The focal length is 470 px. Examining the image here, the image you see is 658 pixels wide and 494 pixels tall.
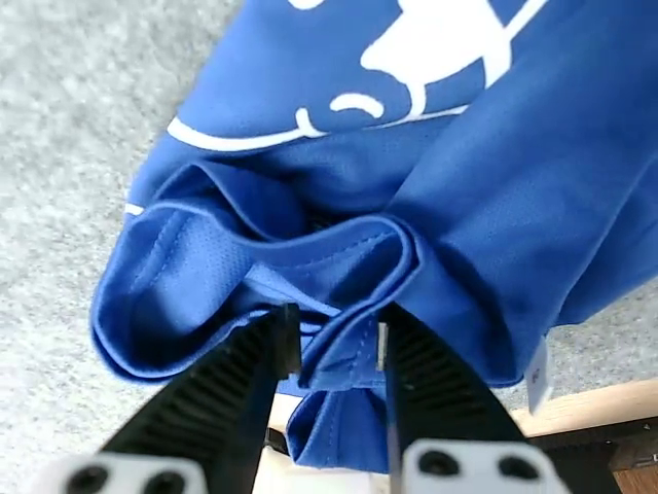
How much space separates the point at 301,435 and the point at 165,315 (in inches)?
2.85

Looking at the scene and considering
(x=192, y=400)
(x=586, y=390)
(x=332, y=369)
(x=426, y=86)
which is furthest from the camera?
(x=586, y=390)

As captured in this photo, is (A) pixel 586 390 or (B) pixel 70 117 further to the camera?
(A) pixel 586 390

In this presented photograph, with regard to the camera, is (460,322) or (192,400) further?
(460,322)

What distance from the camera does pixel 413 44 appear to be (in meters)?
0.111

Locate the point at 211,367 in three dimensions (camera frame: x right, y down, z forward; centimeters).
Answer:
(-2.3, 2.7, 10.3)

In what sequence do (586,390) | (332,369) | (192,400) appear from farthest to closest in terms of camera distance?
(586,390), (332,369), (192,400)

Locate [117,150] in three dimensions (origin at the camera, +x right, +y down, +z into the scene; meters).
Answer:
(-0.057, -0.027, 0.135)

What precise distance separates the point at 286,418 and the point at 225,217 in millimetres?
141

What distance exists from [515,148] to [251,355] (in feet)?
0.286

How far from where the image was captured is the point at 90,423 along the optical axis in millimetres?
226

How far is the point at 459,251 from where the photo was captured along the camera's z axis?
0.145 meters

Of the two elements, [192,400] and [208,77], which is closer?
[192,400]

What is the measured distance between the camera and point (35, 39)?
0.116 metres

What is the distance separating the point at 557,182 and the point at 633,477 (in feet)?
0.665

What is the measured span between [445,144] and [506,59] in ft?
0.082

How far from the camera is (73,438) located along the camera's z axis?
237 millimetres

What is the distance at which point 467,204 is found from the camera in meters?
0.136

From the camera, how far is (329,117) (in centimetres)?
12.3

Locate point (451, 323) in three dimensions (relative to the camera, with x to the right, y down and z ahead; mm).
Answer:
(45, 26, 154)

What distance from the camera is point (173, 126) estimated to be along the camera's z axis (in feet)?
0.420

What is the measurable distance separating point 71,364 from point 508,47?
0.642 ft

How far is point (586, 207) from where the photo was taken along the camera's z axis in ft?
0.437
